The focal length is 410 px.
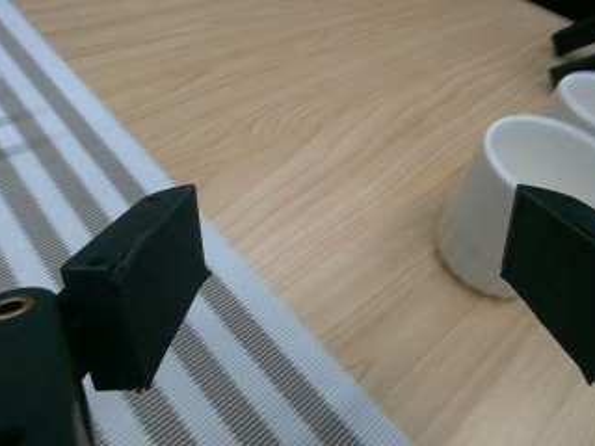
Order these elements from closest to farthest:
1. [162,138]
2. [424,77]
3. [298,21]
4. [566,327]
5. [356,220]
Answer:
[566,327] < [356,220] < [162,138] < [424,77] < [298,21]

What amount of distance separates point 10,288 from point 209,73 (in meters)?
0.195

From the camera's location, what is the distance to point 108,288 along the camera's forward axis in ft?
0.229

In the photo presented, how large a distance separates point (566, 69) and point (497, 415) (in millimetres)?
297

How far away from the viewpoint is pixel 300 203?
0.751 ft

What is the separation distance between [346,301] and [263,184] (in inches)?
3.38

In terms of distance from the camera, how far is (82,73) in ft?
0.957

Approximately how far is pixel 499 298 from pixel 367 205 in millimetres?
86

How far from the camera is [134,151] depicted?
0.800ft

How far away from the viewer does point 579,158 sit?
0.176 metres

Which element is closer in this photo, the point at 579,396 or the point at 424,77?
the point at 579,396

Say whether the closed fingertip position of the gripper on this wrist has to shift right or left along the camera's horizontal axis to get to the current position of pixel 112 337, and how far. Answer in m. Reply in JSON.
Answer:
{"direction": "left", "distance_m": 0.046}

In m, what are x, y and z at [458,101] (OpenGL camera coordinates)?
(0.129, 0.098, -0.314)

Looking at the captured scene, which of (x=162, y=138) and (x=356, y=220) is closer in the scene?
(x=356, y=220)

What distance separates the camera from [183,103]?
0.279m

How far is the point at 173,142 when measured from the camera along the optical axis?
252 millimetres

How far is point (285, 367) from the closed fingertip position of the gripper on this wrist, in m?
0.091

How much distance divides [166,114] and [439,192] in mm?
182

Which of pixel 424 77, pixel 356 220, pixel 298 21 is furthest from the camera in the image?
pixel 298 21

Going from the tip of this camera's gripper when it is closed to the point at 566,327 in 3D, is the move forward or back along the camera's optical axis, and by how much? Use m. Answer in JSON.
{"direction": "back", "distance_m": 0.029}

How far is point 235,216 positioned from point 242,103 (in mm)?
104

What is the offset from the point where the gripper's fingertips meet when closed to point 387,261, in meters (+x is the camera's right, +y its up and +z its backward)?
(0.033, -0.024, -0.101)

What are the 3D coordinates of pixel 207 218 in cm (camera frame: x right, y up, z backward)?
(-4.7, 0.2, -21.6)

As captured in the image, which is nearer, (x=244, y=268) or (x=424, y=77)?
(x=244, y=268)

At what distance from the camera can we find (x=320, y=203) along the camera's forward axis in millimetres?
230

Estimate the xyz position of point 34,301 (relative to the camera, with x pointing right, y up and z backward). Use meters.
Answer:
(-0.043, -0.013, -0.070)

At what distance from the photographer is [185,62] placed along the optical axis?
31.2cm
